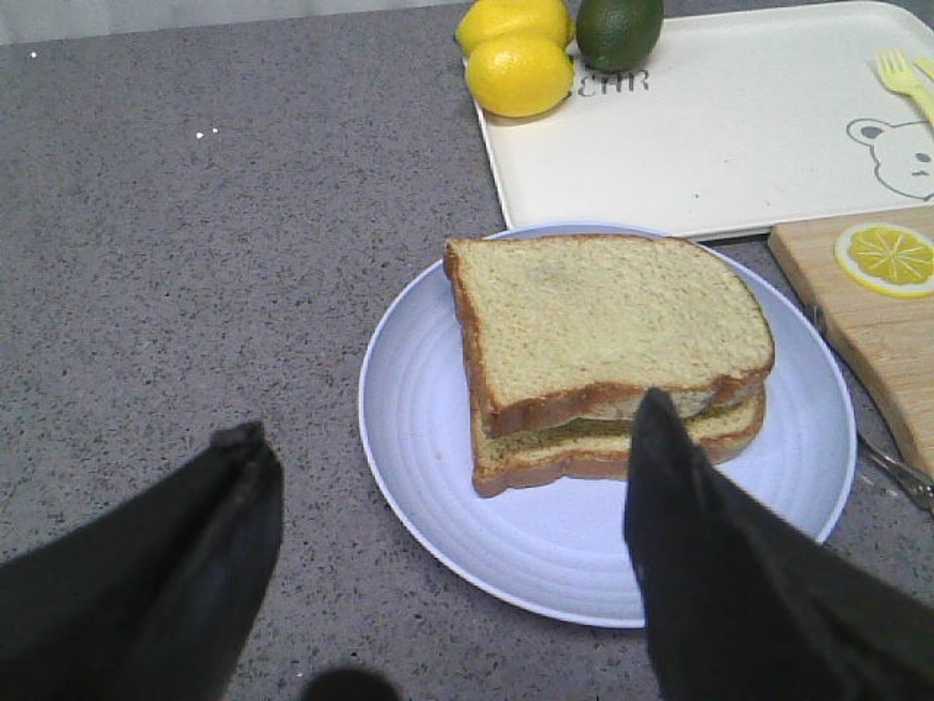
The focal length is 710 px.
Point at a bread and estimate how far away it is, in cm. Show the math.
Location: (578, 322)
Endpoints: (465, 339), (761, 308)
Size in pixels = √((761 - 465)² + (339 - 308)²) = 298 px
Actual size ≈ 14.1 cm
Depth = focal length × actual size / size in pixels = 710 × 14.1 / 298 = 33.6 cm
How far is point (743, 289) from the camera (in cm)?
34.5
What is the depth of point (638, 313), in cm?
32.6
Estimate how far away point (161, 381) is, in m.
0.382
